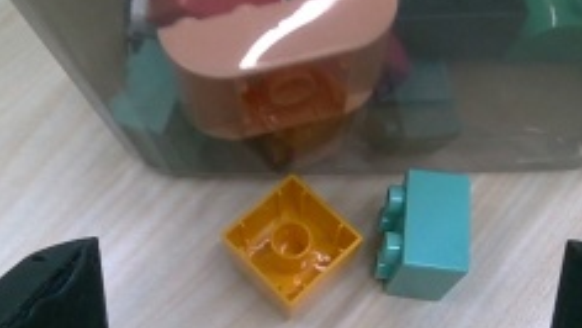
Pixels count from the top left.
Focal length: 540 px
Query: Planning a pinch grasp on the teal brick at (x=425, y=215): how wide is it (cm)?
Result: 2.6
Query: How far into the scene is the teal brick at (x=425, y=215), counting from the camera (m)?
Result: 0.159
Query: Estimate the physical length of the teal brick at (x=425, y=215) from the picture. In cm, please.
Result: 4.0
